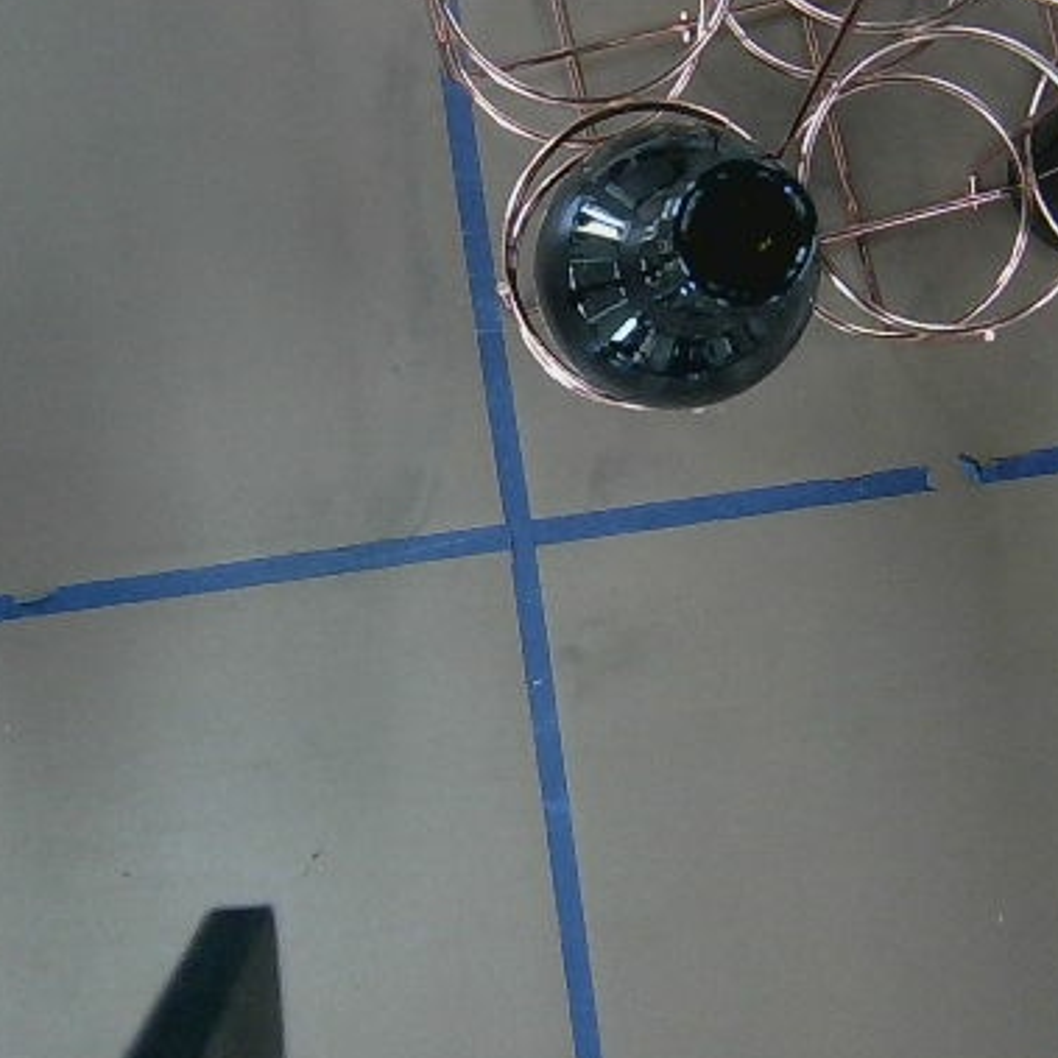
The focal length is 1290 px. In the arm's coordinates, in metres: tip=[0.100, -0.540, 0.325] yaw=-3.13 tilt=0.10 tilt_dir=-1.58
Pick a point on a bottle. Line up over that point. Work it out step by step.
Bottle: at (676, 272)
Where the gripper would land: (602, 616)
Error right in the picture ≈ 0.008 m
Error up in the picture ≈ 0.092 m
Picture right, in the arm's axes = (cos(yaw), sin(yaw)) = (cos(-3.13), sin(-3.13)) = (-1.000, -0.012)
Picture up, in the arm's axes = (-sin(yaw), cos(yaw)) = (0.012, -1.000)
Move = error right × picture right + error up × picture up = 0.008 × (-1.000, -0.012) + 0.092 × (0.012, -1.000) = (-0.007, -0.092) m
Target = tip + move = (0.100, -0.540) + (-0.007, -0.092) = (0.093, -0.632) m
Distance to move = √((-0.007)² + (-0.092)²) = 0.092 m
Already lined up (within 0.02 m)? 0.092 ≥ 0.02, so no
